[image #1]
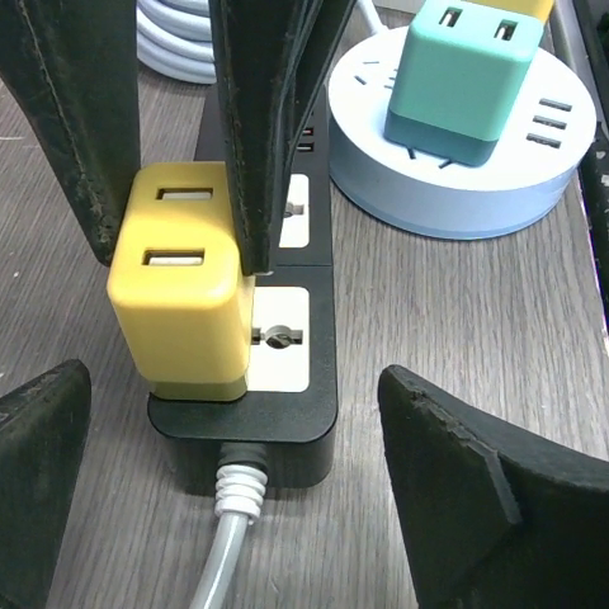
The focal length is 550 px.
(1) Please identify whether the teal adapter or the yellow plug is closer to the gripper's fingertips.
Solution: The yellow plug.
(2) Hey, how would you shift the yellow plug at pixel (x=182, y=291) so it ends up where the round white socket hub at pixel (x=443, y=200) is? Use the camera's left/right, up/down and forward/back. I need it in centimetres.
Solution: Right: 8.6 cm, up: 3.7 cm, forward: 9.9 cm.
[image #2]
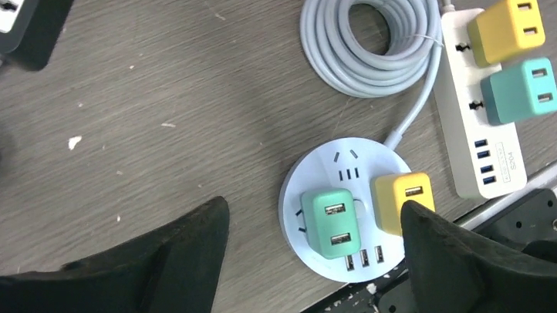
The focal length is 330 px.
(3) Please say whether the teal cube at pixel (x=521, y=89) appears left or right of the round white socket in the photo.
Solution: Right.
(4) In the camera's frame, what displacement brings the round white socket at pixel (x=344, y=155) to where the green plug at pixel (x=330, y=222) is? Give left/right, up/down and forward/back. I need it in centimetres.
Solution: Left: 1.2 cm, down: 4.1 cm, back: 5.2 cm.
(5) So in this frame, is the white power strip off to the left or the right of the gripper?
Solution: Right.
